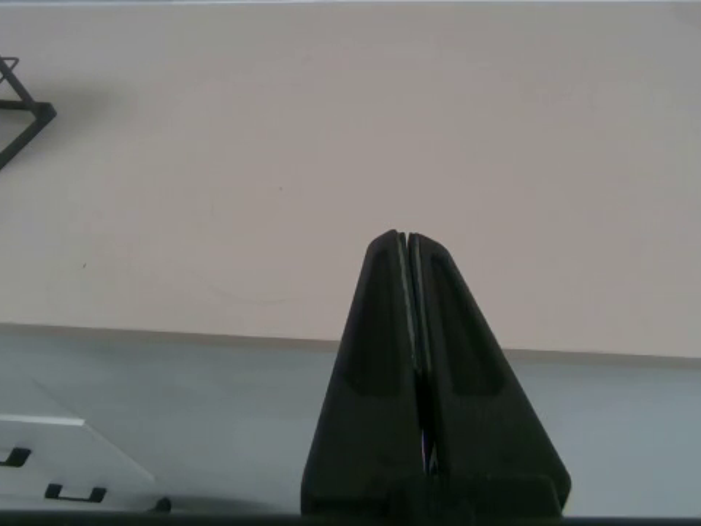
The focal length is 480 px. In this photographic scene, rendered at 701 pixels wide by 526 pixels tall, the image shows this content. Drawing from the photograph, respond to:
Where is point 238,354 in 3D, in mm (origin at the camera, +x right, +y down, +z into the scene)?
(-87, 72, 378)

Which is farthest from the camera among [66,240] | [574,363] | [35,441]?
[35,441]

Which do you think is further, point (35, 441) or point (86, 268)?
point (35, 441)

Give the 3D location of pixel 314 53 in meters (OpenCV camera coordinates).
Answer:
(-0.045, -0.263, 0.601)

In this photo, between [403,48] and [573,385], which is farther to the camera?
[403,48]

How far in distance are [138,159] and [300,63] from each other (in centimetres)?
23.3

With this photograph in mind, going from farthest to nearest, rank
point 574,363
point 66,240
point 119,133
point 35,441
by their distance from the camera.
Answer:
point 35,441, point 119,133, point 66,240, point 574,363

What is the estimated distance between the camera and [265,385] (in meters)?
0.42

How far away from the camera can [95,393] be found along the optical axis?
0.47m

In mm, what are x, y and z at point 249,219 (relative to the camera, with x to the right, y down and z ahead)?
(-86, -36, 411)

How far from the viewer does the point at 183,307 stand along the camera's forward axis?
0.35m

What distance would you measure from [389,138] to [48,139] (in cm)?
35.4

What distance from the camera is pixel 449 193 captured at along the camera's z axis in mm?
420

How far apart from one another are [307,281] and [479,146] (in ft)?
0.74

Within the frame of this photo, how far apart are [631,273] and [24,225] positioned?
0.50 meters

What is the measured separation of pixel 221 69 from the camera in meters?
0.59

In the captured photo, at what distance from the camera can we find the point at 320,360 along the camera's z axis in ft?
1.23

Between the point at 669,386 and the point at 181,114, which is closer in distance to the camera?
the point at 669,386

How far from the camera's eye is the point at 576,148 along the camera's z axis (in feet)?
1.48

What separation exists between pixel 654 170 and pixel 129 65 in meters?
0.61

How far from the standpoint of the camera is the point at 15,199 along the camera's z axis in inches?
17.57

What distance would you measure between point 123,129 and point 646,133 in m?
0.53

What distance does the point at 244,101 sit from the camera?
0.54 m
